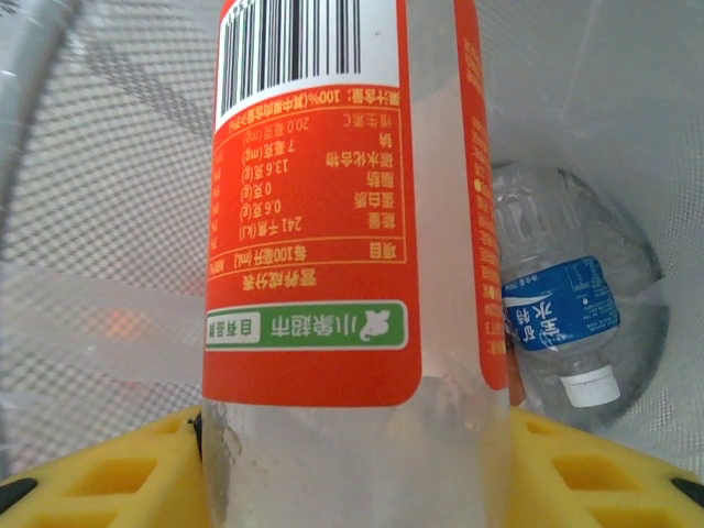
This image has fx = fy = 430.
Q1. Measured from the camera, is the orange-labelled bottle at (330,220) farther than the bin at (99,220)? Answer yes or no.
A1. no

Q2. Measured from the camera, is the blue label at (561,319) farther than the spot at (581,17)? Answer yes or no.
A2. yes

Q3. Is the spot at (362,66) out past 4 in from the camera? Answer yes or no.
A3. no

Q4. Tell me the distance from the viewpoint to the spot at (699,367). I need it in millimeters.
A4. approximately 265 mm

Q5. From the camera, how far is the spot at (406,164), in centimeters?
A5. approximately 6.7 cm

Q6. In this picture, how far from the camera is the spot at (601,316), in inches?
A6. approximately 10.2 in

